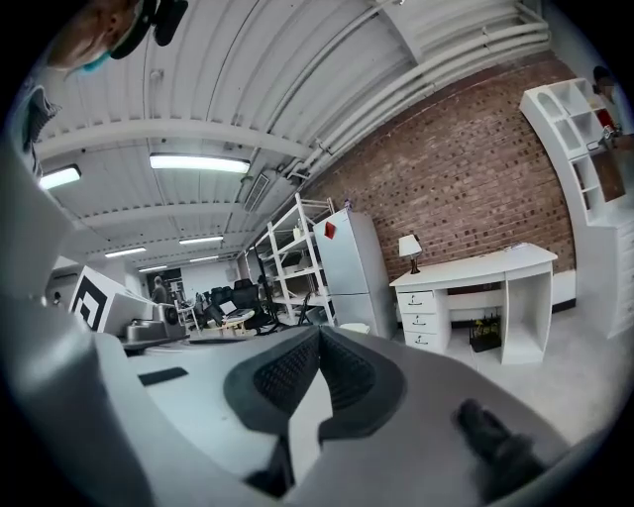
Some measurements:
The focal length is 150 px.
Query: Find the depth of the drawers at (420, 318). In cm, please.
Result: ~106 cm
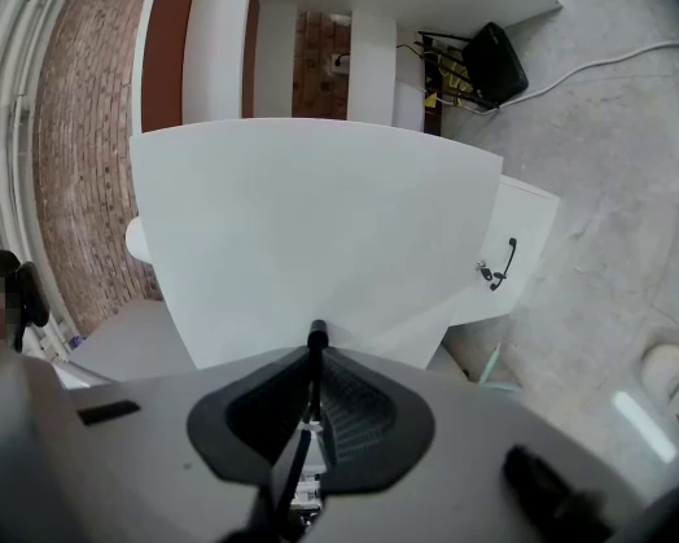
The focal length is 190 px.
Query: Find the depth of the spot at (369, 122). In cm, please.
Result: ~53 cm
